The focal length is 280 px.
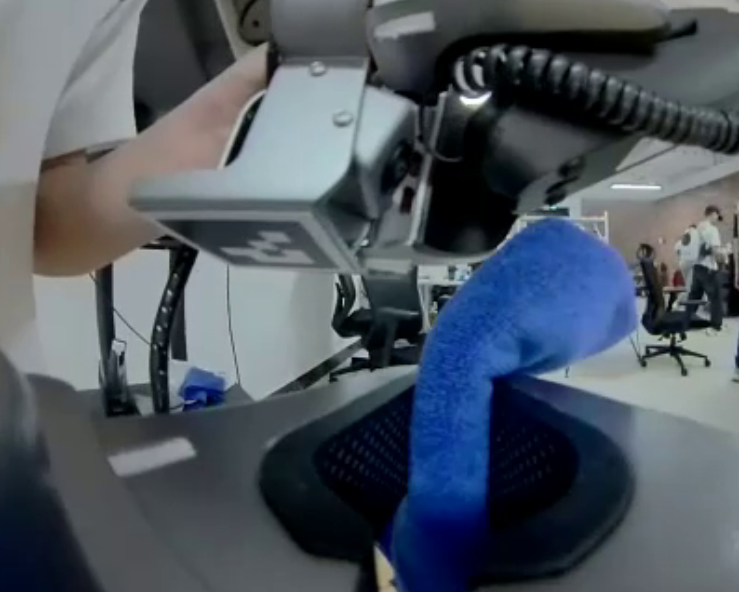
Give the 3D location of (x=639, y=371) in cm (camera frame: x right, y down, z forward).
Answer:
(211.4, 76.6, 165.6)

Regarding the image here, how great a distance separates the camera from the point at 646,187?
9.695 feet

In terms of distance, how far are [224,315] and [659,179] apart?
593.1 centimetres

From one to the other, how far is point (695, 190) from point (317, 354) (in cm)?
614.0

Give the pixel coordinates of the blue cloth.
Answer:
(497, 360)

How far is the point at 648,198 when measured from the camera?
3068 millimetres

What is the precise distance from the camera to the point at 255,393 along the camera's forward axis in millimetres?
1735

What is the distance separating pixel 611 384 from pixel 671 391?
1.489 ft

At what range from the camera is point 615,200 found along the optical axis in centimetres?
337.3

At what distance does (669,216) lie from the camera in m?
2.890

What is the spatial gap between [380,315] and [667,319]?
2286 millimetres

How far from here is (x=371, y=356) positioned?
1711 mm

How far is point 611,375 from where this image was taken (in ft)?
5.740

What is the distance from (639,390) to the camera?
4.740 feet

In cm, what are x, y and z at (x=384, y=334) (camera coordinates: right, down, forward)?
(7.8, 21.2, 160.2)
